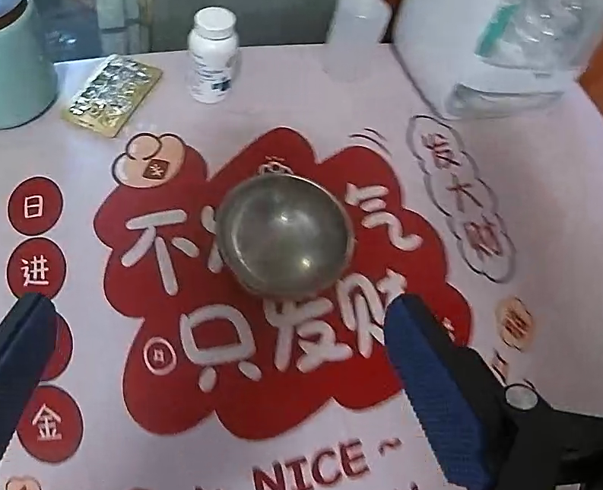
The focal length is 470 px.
Looking at this photo, is the teal canister located at [0, 55] farther from the camera than the white pill bottle located at [215, 55]?
a. Yes b. No
Answer: b
At what distance from the camera does the blister pack located at [112, 97] appear?
a. 0.456 m b. 0.280 m
Answer: a
Give the depth of the small steel bowl located at [285, 235] relative to the camera.
a. 0.397 m b. 0.819 m c. 1.687 m d. 0.193 m
Answer: a
What's the depth to pixel [166, 396]?
a. 0.346 m b. 0.707 m
Answer: a
In this picture, how far from the camera is pixel [554, 227]?
a. 0.525 m b. 0.152 m c. 0.976 m d. 0.282 m
Answer: a
Along the viewing direction, how far away is pixel [556, 4]?
a. 0.465 m b. 0.236 m c. 1.808 m d. 0.917 m
Answer: a
Is pixel [513, 23] nearer the camera than pixel [62, 377], or is it the reverse?
a. pixel [62, 377] b. pixel [513, 23]
Answer: a
Pixel [572, 244] is how far from the camera?
a. 0.520 m b. 0.933 m
Answer: a
